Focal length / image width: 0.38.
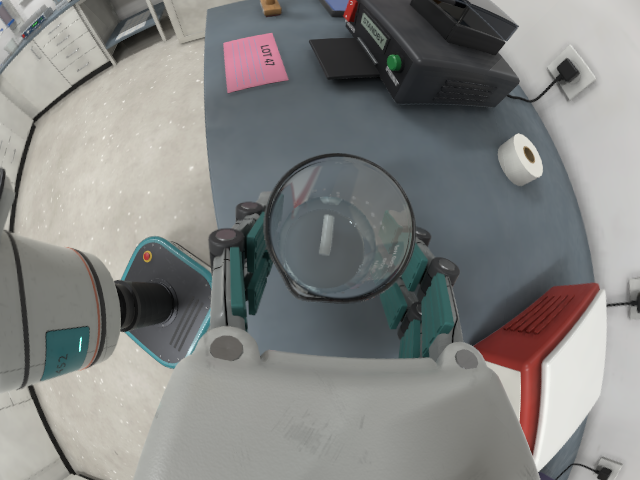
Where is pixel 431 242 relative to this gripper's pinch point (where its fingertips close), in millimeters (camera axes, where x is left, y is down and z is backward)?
(-108, -1, -80)

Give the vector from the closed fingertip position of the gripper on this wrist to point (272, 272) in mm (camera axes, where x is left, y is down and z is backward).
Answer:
(48, 25, -61)

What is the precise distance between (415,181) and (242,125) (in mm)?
197

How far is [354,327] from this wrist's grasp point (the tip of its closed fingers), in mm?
98

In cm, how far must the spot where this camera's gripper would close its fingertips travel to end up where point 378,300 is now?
9.6

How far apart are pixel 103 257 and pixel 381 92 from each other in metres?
1.50

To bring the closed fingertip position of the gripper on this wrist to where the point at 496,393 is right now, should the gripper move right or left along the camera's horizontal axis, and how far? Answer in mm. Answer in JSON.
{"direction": "right", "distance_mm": 37}

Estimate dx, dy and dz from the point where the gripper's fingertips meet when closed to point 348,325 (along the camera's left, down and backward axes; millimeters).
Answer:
(-19, 73, -58)

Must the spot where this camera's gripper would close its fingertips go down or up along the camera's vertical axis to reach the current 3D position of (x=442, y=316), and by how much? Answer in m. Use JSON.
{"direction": "down", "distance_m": 0.022}

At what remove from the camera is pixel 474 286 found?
225 millimetres

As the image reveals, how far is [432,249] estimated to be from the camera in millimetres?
228

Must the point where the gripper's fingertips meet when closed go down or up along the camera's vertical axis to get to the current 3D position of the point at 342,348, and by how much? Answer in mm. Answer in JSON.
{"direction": "down", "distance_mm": 94}

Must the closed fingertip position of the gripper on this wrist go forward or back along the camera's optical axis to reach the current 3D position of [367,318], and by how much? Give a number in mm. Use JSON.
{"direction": "forward", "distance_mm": 61}

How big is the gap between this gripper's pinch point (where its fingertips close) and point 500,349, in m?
0.19

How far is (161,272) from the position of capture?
811 millimetres

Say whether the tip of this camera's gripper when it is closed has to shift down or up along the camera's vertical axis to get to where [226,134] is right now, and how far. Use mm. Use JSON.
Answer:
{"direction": "up", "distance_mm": 118}

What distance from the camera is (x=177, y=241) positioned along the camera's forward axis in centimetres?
103.2

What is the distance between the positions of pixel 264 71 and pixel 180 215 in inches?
40.20

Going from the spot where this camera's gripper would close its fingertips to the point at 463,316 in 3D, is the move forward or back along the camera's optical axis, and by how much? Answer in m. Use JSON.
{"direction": "forward", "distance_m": 0.069}

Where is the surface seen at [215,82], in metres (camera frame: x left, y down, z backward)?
(0.134, -0.202, -0.244)
